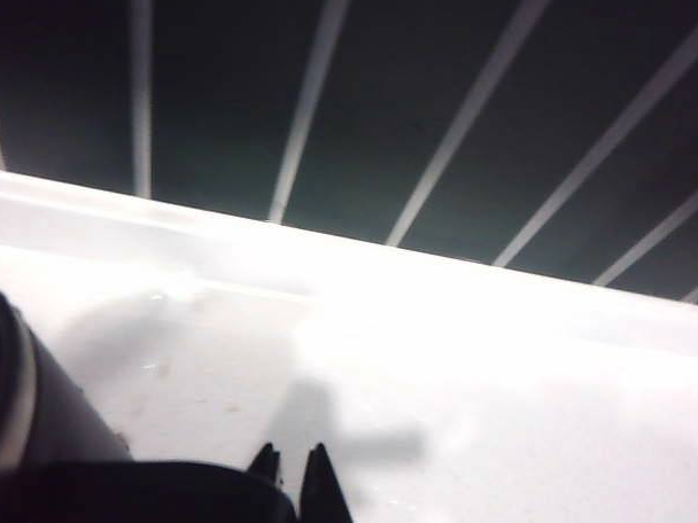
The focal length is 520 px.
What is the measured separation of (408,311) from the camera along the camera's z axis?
0.38 metres

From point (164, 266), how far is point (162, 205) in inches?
1.81

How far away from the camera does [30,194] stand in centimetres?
29.1

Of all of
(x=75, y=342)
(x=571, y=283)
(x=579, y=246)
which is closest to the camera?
(x=75, y=342)

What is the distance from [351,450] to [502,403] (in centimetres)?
11.6

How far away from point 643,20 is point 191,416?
11.63 inches

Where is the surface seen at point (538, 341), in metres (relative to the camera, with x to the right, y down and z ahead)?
(0.146, 0.061, 0.403)

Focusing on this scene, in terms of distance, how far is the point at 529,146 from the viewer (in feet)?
0.90

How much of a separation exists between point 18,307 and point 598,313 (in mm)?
382

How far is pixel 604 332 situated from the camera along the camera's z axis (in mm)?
405

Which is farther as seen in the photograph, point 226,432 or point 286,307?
point 286,307

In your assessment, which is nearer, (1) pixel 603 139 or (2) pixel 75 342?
(1) pixel 603 139

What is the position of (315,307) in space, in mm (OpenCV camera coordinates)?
(-24, 32, 364)

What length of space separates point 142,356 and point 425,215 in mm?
189

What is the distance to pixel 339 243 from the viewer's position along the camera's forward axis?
0.33m

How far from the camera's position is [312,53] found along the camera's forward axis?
0.23 metres

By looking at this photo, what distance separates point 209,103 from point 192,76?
16 millimetres

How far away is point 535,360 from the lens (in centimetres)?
39.1

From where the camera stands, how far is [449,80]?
0.797ft

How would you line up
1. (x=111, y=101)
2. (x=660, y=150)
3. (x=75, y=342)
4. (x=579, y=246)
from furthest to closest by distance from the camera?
(x=579, y=246)
(x=75, y=342)
(x=660, y=150)
(x=111, y=101)

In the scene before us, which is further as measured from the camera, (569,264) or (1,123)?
(569,264)

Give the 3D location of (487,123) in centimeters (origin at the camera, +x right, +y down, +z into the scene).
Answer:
(6.9, -6.9, 26.2)

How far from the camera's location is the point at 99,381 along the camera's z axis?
0.967ft
